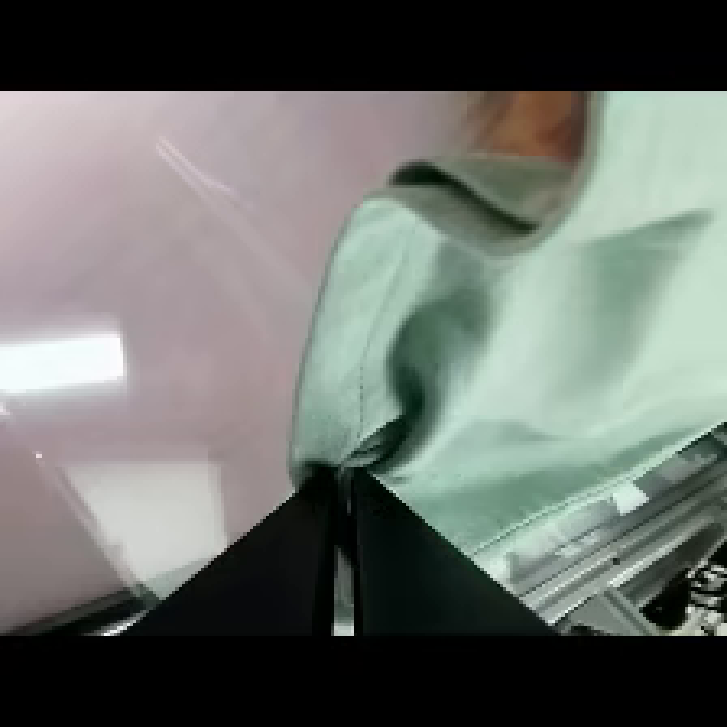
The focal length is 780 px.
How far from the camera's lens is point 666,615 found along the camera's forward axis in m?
0.749

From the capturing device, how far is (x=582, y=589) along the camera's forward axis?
0.474 metres

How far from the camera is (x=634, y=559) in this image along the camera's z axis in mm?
515

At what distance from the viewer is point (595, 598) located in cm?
47.4
